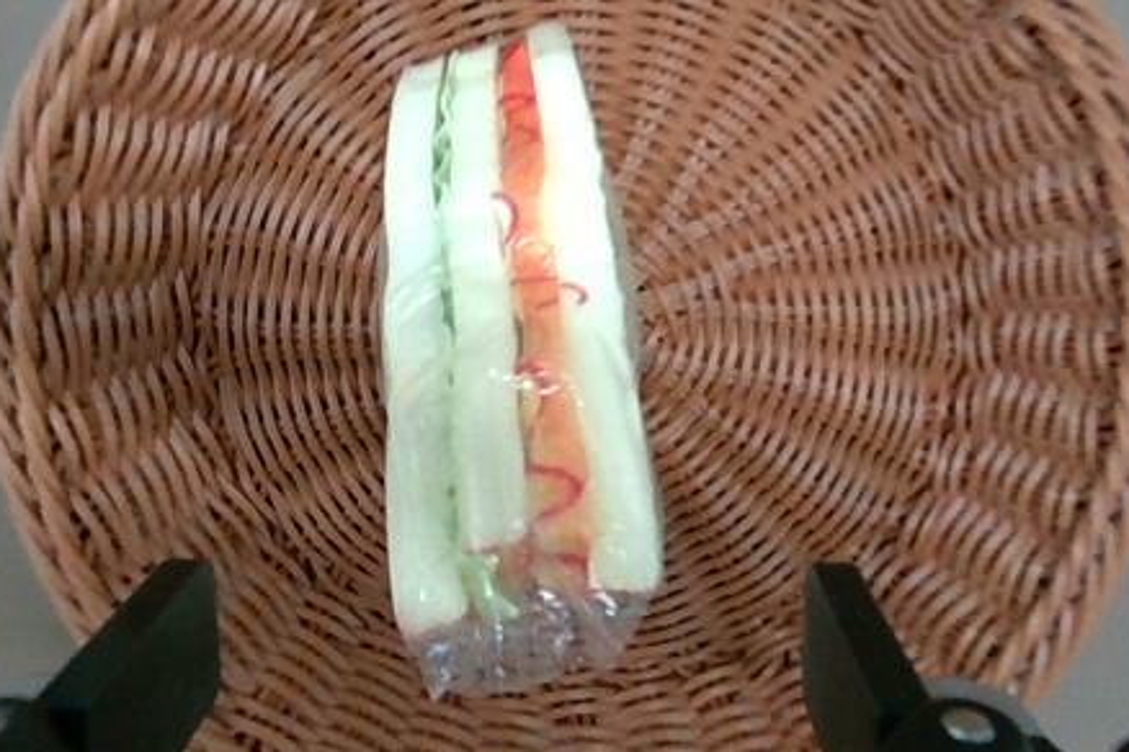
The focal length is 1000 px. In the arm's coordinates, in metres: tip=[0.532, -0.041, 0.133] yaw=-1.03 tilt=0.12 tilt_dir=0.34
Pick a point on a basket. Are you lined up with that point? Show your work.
Basket: pixel (875, 117)
Going straight down, the gripper lands at: (521, 553)
Gap right in the picture ≈ 0.095 m
Gap up in the picture ≈ 0.085 m
Picture right, in the arm's axes = (cos(yaw), sin(yaw)) = (cos(-1.03), sin(-1.03)) = (0.515, -0.857)
Picture up, in the arm's axes = (-sin(yaw), cos(yaw)) = (0.857, 0.515)
Move = gap right × picture right + gap up × picture up = 0.095 × (0.515, -0.857) + 0.085 × (0.857, 0.515) = (0.122, -0.038) m
Goal = tip + move = (0.532, -0.041) + (0.122, -0.038) = (0.654, -0.079) m
Length of the move = √(0.122² + (-0.038)²) = 0.128 m
Lined up (within 0.02 m)? 0.128 ≥ 0.02, so no
